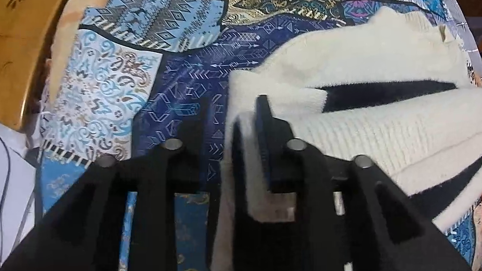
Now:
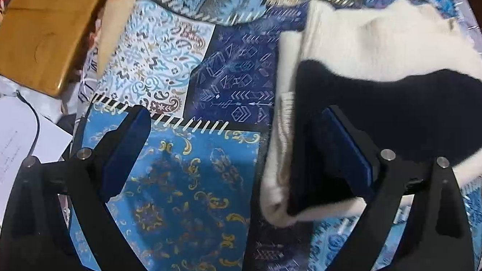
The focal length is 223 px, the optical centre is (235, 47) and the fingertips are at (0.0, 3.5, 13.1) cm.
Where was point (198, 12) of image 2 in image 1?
[144, 37]
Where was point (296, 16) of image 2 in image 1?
[254, 41]
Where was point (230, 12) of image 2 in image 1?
[180, 35]
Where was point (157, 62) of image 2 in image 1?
[99, 105]
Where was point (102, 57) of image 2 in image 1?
[52, 94]
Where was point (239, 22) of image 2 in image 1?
[190, 48]
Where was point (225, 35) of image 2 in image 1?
[173, 66]
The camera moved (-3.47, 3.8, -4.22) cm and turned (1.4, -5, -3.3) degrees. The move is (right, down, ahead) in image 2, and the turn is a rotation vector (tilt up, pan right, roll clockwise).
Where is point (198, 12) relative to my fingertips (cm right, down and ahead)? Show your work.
In image 1: (144, 37)
Lens distortion: too large to triangulate
Depth by eye ≈ 30.5 cm
Right of the camera ≈ -5.2 cm
Down from the camera ≈ -4.9 cm
From the fingertips = (right, down, depth) − fingertips = (-5.2, -4.9, 30.5) − (0.0, 3.5, 13.1) = (-5.2, -8.4, 17.4) cm
Between the fingers? no
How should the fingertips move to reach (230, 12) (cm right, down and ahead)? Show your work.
In image 1: (180, 35)
Lens distortion: small
Without the rotation = (180, 35) rotated by (-1.4, 5, 3.3) degrees = (201, 38)
Disparity in x = 201 − 230 = -29 px
Pixels from centre = 201 − 235 = -34 px
Depth = (focal length × move right − pixels from centre × move ahead) / disparity = (223 × (-3.47) − (-34) × (-4.22)) / (-29) = (-773.81 − 143.48) / (-29) = -917.29 / (-29) = 31.6 cm
Right of the camera = (x − centre x) × depth / focal length = (230 − 235) × 31.6 / 223 = -0.7 cm
Down from the camera = (y − centre y) × depth / focal length = (12 − 47) × 31.6 / 223 = -5.0 cm
From the fingertips = (right, down, depth) − fingertips = (-0.7, -5.0, 31.6) − (0.0, 3.5, 13.1) = (-0.7, -8.5, 18.5) cm
Between the fingers? no
